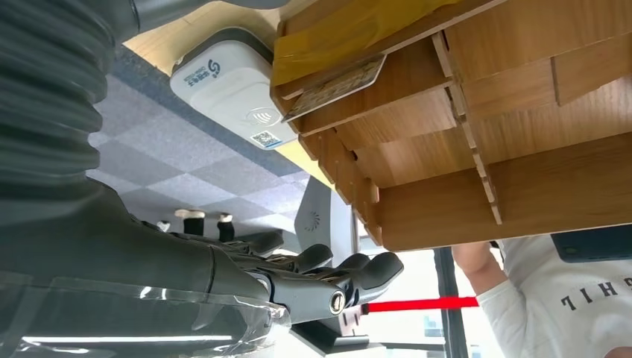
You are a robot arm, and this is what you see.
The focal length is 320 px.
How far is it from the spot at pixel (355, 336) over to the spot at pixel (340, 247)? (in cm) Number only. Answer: 36.6
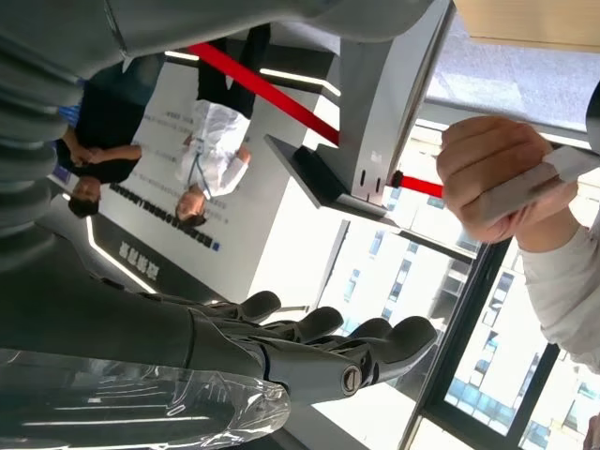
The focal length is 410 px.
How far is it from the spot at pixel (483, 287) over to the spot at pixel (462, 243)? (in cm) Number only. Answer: 45.4
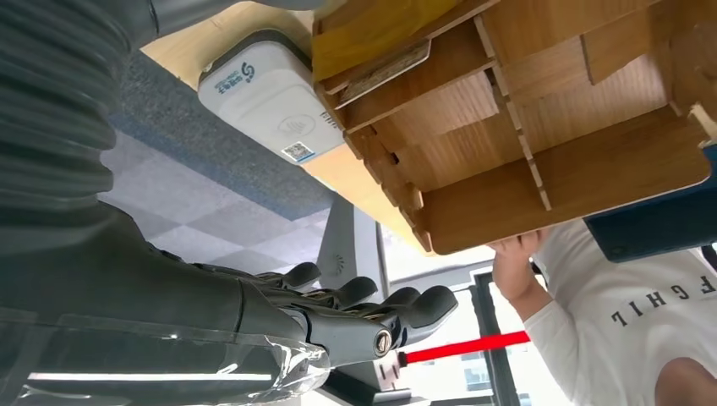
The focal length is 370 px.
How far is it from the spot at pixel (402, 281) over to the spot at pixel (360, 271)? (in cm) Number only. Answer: 223.2
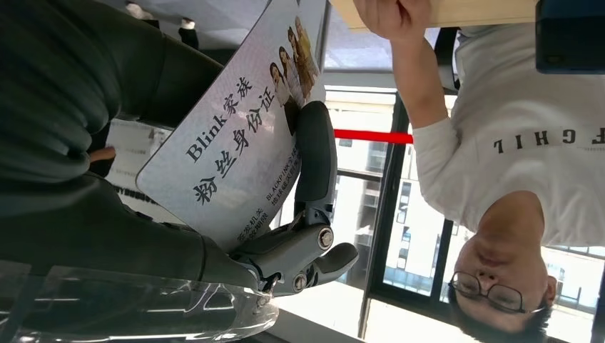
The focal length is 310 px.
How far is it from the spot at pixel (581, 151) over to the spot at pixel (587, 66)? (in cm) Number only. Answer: 40.3
